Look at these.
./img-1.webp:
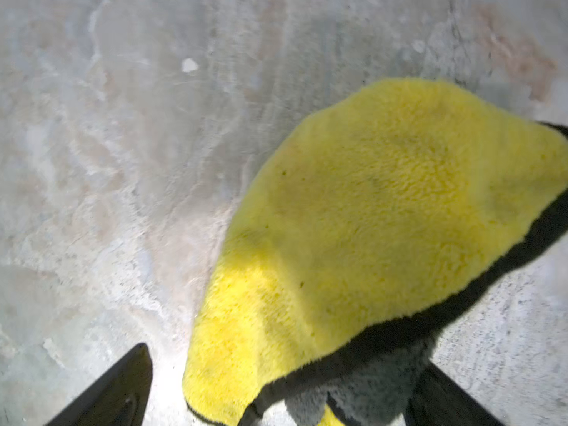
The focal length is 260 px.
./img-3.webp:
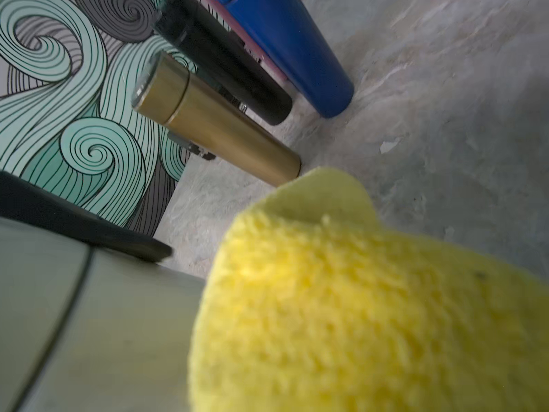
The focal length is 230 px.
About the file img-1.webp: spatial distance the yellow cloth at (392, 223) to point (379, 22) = 10.9 cm
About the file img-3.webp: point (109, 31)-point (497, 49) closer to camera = point (497, 49)
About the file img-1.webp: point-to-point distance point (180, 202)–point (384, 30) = 13.9 cm
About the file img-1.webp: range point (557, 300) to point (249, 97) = 19.9 cm
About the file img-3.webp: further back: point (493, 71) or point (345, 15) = point (345, 15)
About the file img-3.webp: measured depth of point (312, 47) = 27.6 cm
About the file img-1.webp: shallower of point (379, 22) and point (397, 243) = point (397, 243)
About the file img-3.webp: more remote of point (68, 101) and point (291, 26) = point (68, 101)
